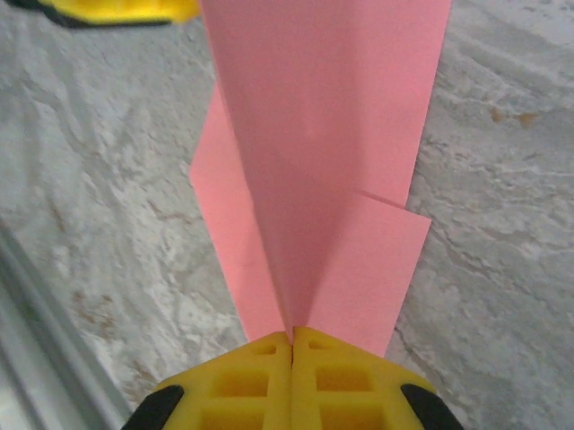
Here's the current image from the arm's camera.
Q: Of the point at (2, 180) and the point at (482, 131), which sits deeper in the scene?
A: Probably the point at (2, 180).
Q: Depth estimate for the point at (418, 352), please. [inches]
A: 4.1in, roughly.
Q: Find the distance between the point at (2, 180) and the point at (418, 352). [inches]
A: Roughly 10.6in in a straight line.
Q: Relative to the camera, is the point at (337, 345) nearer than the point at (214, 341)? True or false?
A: true
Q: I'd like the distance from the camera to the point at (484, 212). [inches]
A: Around 4.0in.
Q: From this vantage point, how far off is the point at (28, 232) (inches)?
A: Approximately 8.1in.
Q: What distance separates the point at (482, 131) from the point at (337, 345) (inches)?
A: Roughly 3.1in in a straight line.
